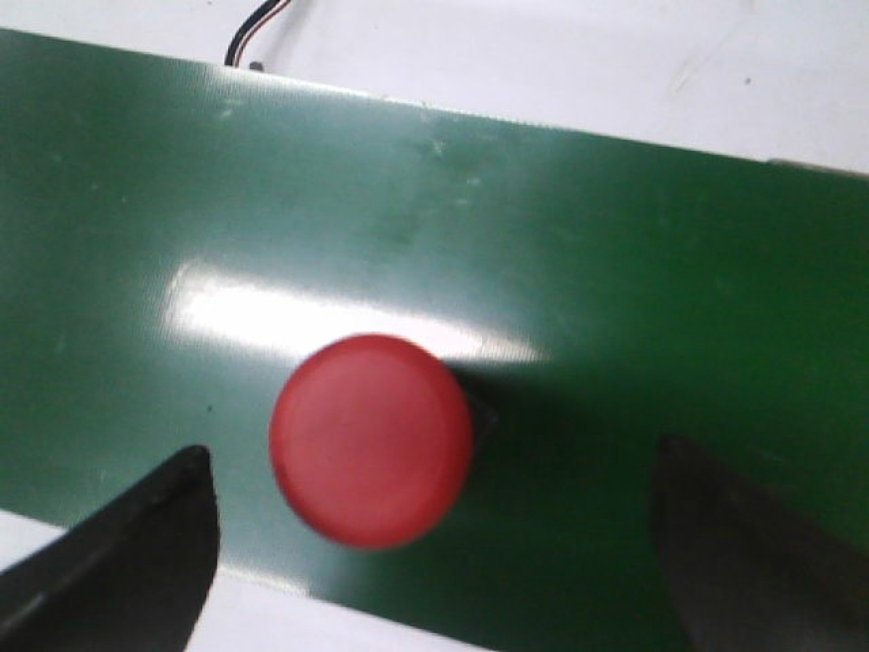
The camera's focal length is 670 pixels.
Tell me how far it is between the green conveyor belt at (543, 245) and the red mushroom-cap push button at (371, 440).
0.100 m
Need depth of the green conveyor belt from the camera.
0.198 m
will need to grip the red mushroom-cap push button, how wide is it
0.038 m
